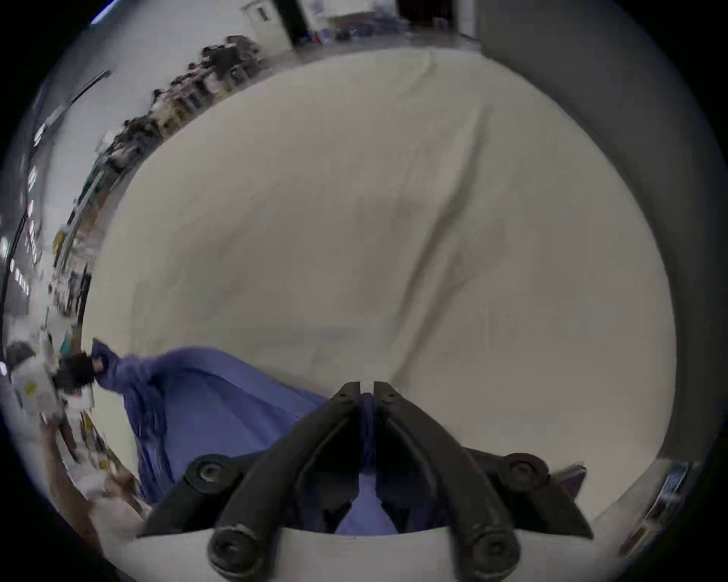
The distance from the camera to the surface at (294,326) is 214 mm.
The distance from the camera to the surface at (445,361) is 181 mm.
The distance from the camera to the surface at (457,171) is 238 mm.
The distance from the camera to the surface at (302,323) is 213 mm.
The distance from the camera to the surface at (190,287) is 260 mm.
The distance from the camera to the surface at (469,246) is 208 mm.
